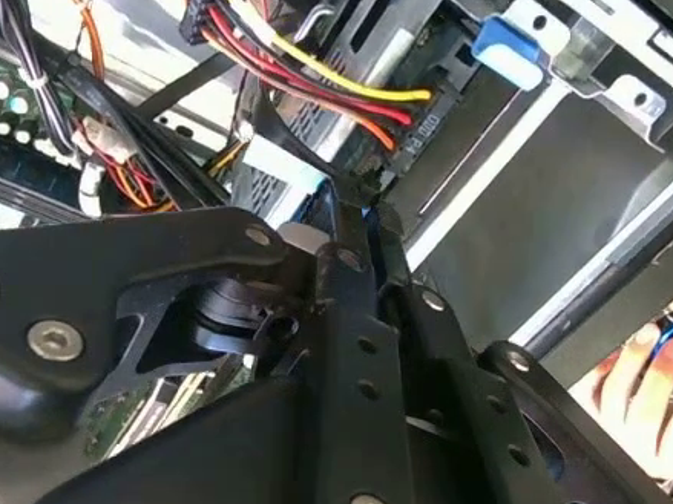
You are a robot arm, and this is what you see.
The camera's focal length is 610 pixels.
Prompt: What's the camera's distance to pixel (380,501)?
Response: Relative to the camera, pixel (380,501) sits at a depth of 7 cm.

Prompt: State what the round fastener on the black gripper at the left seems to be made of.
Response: It seems to be made of metal.

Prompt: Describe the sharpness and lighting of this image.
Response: Slightly soft, with bright, overexposed patches.

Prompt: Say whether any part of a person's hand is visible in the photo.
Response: Yes, some fingers are visible at the right edge.

